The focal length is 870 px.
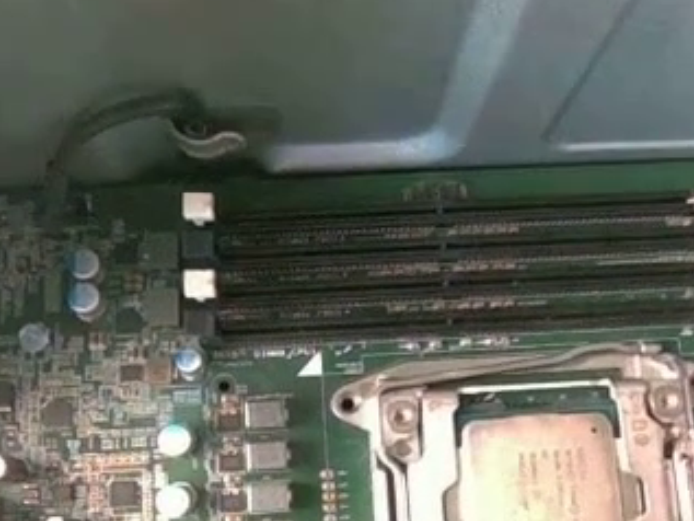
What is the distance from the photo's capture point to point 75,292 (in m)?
0.223

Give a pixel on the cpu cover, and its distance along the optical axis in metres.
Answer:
(664, 498), 0.215 metres

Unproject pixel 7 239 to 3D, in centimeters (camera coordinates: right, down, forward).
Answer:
(-9.2, -0.5, 23.4)

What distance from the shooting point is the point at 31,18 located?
165mm

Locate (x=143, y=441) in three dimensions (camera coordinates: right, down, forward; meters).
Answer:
(-0.052, 0.047, 0.221)

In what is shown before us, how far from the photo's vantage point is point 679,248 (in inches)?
9.27

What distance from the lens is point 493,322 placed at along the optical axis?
9.01 inches

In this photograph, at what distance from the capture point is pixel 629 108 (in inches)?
8.57

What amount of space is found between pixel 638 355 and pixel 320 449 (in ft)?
0.288

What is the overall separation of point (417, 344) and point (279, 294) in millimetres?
39

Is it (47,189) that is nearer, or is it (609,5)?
(609,5)

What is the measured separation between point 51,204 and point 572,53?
0.127 m

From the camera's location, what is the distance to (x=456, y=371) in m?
0.223

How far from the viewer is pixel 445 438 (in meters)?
0.216

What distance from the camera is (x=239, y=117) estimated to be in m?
0.216

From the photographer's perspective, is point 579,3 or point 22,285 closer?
point 579,3

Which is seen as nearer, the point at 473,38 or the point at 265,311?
the point at 473,38

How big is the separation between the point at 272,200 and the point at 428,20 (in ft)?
0.256
